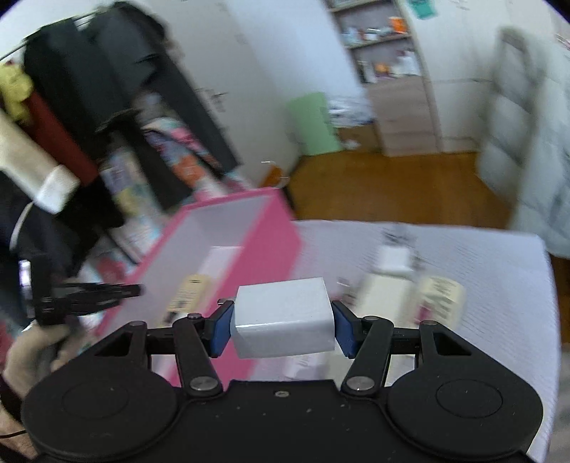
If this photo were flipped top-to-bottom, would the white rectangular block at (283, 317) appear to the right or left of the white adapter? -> left
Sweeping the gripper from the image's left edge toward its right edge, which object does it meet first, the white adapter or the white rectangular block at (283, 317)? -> the white rectangular block
